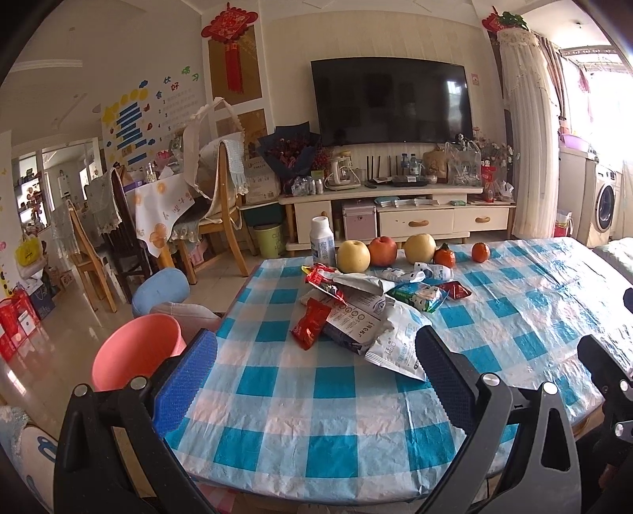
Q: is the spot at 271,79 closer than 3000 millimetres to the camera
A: yes
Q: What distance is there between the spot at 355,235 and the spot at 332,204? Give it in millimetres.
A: approx 257 millimetres
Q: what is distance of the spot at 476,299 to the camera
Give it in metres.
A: It's 0.413 metres away.
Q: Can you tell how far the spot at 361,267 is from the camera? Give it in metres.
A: Estimated at 0.550 metres.
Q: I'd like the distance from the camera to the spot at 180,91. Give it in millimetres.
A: That's 1479 millimetres.
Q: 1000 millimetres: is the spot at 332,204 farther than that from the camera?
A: yes
